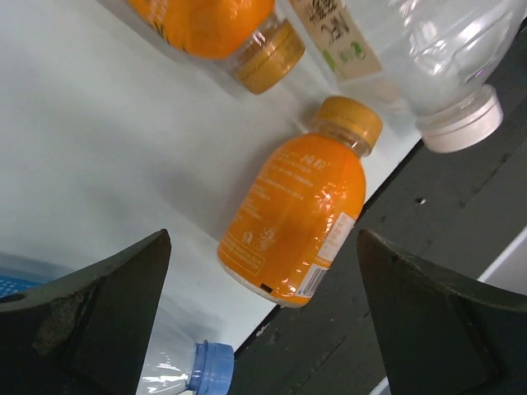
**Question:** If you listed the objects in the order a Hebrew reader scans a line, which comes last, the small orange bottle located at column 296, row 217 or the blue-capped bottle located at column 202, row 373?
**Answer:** the blue-capped bottle

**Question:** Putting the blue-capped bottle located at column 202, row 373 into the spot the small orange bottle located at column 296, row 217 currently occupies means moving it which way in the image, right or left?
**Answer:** right

